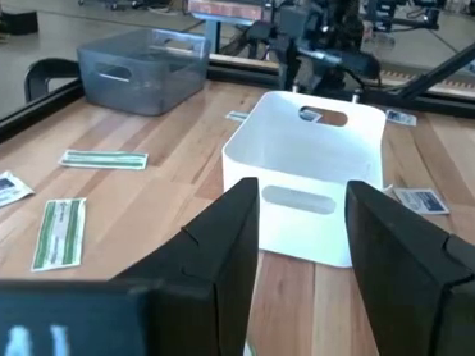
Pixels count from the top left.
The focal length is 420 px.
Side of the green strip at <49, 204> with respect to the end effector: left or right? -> Left
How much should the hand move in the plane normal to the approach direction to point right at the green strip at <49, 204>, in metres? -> 0.218 metres left / 0.139 metres down
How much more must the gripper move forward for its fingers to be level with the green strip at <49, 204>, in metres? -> Approx. 0.238 metres
